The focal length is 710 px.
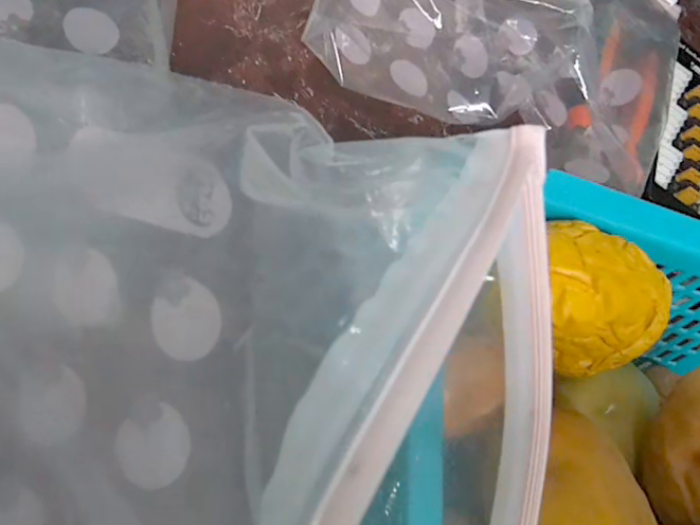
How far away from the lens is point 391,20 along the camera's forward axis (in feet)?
1.351

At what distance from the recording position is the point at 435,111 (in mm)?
404

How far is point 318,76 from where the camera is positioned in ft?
1.285

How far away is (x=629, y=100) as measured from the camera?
0.464m

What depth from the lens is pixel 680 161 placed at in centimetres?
49.5

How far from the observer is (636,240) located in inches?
12.47

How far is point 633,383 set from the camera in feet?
1.150

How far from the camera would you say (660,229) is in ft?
1.051
